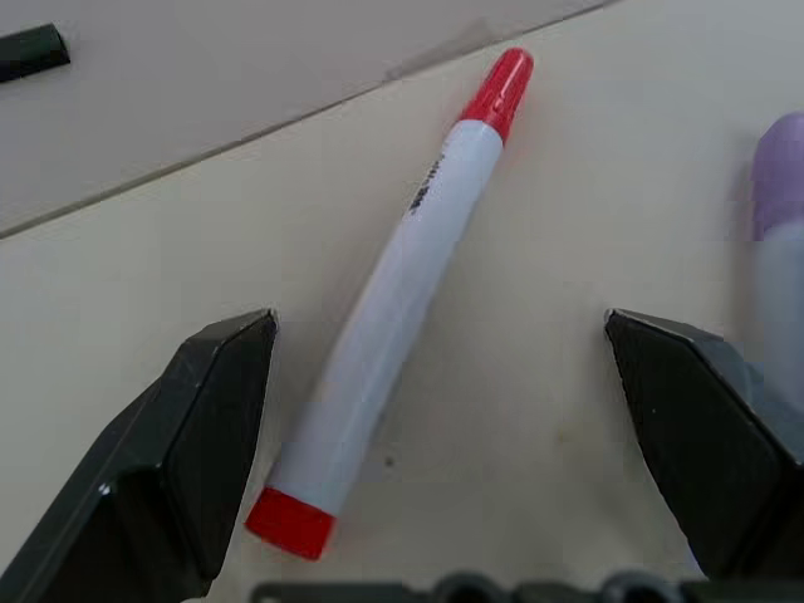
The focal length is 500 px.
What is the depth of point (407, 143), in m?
0.127
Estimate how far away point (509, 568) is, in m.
0.083
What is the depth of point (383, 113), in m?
0.133
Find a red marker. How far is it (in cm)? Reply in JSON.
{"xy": [314, 474], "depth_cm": 8.4}
